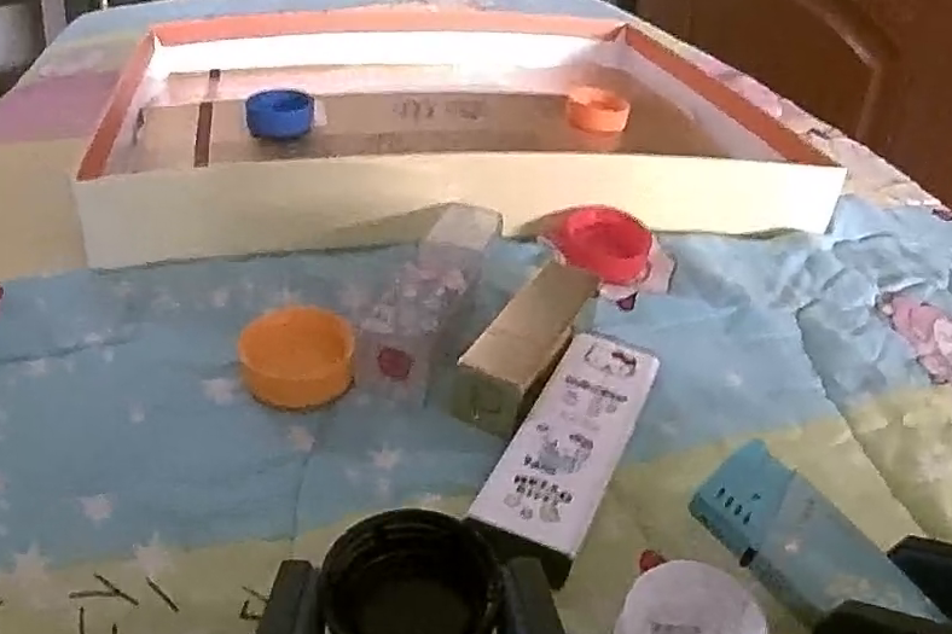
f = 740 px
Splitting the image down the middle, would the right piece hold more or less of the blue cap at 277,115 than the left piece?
less
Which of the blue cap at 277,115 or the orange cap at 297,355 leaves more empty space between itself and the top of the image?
the orange cap
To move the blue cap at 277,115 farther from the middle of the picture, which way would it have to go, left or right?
left
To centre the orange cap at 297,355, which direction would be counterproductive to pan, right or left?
right
